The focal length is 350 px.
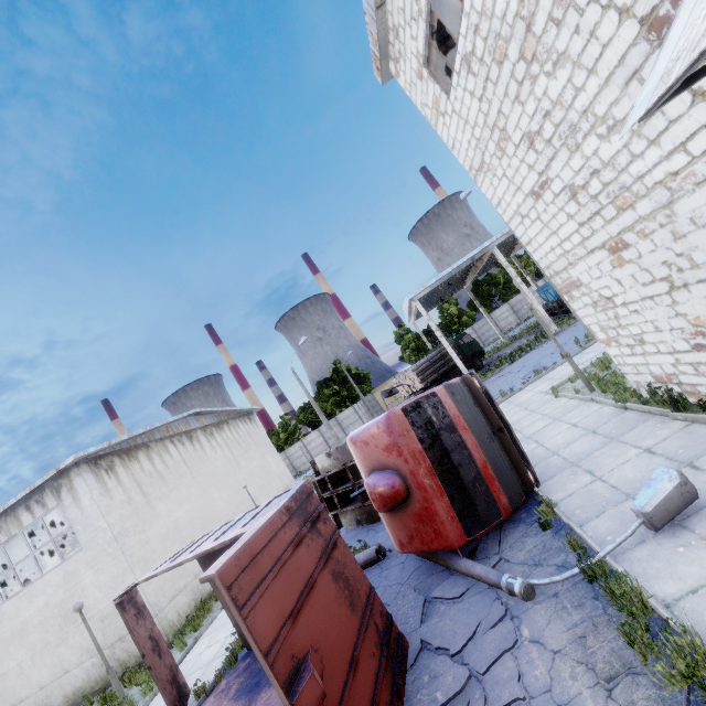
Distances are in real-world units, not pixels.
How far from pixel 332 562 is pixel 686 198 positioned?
709cm

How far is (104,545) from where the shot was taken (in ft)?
44.9

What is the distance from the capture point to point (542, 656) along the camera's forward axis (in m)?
4.26

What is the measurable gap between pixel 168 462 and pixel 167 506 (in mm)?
2462

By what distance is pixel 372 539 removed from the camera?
429 inches

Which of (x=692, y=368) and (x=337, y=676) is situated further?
(x=692, y=368)

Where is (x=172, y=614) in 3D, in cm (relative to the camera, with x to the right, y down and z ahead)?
(-707, 1026, 1383)

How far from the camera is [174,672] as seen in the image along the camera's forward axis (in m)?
8.59

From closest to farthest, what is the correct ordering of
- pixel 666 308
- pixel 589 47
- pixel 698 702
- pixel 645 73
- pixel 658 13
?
pixel 698 702 → pixel 658 13 → pixel 645 73 → pixel 589 47 → pixel 666 308

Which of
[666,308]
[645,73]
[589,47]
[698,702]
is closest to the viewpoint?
[698,702]

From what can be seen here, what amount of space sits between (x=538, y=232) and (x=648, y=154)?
11.5 feet

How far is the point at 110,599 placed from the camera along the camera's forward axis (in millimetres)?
13539

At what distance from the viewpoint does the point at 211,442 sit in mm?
22547

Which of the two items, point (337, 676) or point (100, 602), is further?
point (100, 602)

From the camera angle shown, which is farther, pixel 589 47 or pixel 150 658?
pixel 150 658

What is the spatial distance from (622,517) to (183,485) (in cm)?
1877

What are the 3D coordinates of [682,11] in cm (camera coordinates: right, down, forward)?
(278, -289, 298)

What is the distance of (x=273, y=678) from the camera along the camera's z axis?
133 inches

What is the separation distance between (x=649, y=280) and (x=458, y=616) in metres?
6.54

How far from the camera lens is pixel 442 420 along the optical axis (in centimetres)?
730

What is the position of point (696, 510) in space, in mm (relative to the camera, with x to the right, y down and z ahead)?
(4688, 2145, 4816)

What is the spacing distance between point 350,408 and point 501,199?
127 feet

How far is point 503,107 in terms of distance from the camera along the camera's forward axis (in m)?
6.78
